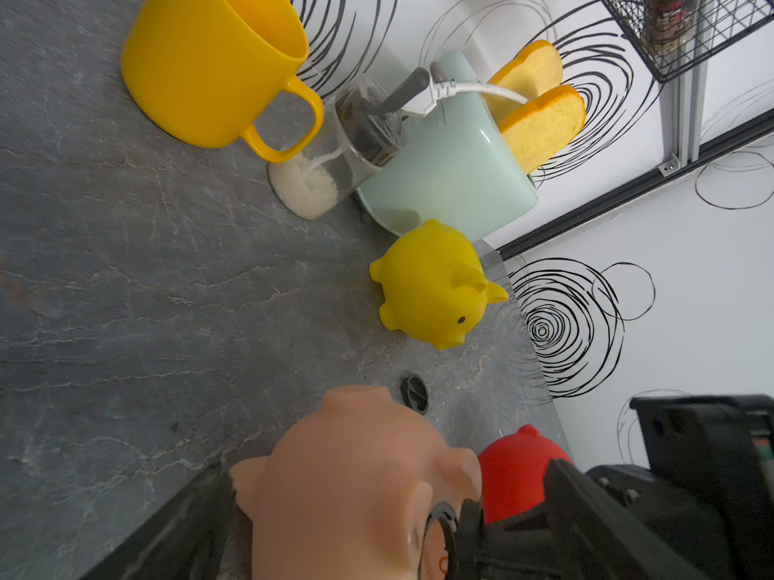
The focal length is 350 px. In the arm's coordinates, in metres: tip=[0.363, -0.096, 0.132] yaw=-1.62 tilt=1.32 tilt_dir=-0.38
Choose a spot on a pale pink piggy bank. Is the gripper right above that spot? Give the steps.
Pale pink piggy bank: at (339, 497)
Going straight down, the gripper lands at: (167, 515)
Offset right in the image ≈ 0.027 m
Offset up in the image ≈ 0.001 m
Image right, in the arm's axes = (cos(yaw), sin(yaw)) = (cos(-1.62), sin(-1.62)) = (-0.049, -0.999)
Image up, in the arm's axes = (-sin(yaw), cos(yaw)) = (0.999, -0.049)
Move = offset right × image right + offset up × image up = 0.027 × (-0.049, -0.999) + 0.001 × (0.999, -0.049) = (0.000, -0.027) m
Goal = tip + move = (0.363, -0.096) + (0.000, -0.027) = (0.363, -0.123) m
Length of the move = √(0.000² + (-0.027)²) = 0.027 m
Lined up (within 0.02 m)? 0.027 ≥ 0.02, so no
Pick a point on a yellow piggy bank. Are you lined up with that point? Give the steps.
Yellow piggy bank: at (439, 291)
Going straight down, the gripper lands at: (167, 515)
Offset right in the image ≈ 0.142 m
Offset up in the image ≈ 0.165 m
Image right, in the arm's axes = (cos(yaw), sin(yaw)) = (cos(-1.62), sin(-1.62)) = (-0.049, -0.999)
Image up, in the arm's axes = (-sin(yaw), cos(yaw)) = (0.999, -0.049)
Move = offset right × image right + offset up × image up = 0.142 × (-0.049, -0.999) + 0.165 × (0.999, -0.049) = (0.158, -0.150) m
Goal = tip + move = (0.363, -0.096) + (0.158, -0.150) = (0.521, -0.246) m
Length of the move = √(0.158² + (-0.150)²) = 0.218 m
Lined up (within 0.02 m)? 0.218 ≥ 0.02, so no
